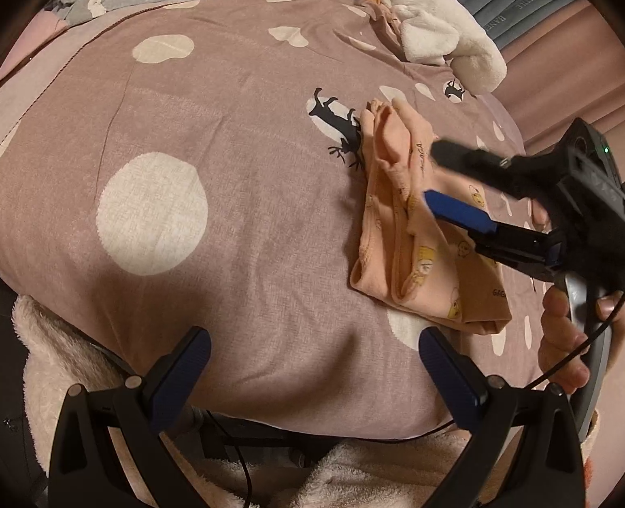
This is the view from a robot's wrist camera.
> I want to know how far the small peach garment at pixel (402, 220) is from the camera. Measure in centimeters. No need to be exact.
16
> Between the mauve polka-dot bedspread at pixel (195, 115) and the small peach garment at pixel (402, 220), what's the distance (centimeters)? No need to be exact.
16
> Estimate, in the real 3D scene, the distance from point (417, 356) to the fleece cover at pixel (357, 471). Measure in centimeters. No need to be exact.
22
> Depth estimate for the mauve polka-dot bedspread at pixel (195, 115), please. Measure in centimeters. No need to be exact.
14
